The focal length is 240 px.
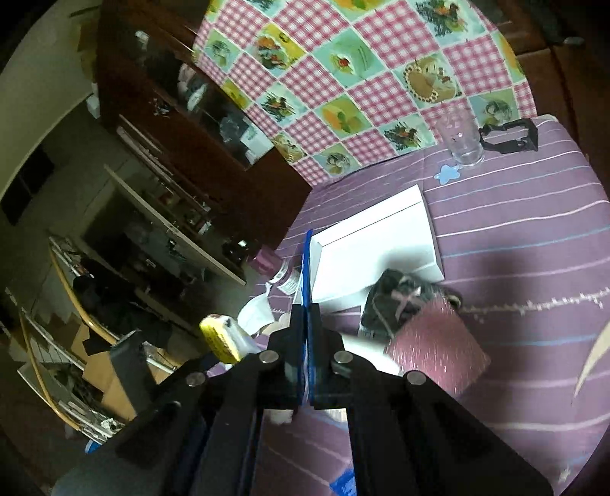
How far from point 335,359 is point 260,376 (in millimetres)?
27

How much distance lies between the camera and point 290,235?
2.442 feet

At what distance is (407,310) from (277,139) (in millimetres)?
653

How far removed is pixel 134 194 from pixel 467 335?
237.2 centimetres

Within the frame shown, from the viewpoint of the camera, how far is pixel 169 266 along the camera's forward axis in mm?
3112

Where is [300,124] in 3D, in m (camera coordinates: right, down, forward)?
(-0.005, -0.357, 0.593)

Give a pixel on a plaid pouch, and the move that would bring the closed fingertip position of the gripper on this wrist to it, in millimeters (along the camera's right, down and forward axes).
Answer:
[400,301], offset (97, 14, 88)

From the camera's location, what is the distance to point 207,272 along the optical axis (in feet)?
10.204

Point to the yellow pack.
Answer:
[221, 338]

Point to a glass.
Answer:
[461,137]

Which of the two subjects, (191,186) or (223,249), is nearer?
(191,186)

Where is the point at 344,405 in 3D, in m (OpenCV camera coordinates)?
(0.015, 0.053, 0.067)

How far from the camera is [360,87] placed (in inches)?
16.31

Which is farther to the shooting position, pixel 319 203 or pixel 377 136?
pixel 319 203

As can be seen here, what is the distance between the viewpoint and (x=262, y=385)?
2.79 inches

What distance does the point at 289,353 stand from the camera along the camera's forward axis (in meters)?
0.086

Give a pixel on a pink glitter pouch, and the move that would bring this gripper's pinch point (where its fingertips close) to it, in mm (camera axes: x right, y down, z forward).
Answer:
(438,351), offset (119, 52, 39)

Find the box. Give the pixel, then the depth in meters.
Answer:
(373, 248), 0.419 meters

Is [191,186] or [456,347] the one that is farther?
[191,186]

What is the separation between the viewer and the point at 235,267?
255.8 cm

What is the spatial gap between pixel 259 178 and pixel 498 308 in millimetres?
971

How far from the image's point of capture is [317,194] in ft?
2.660
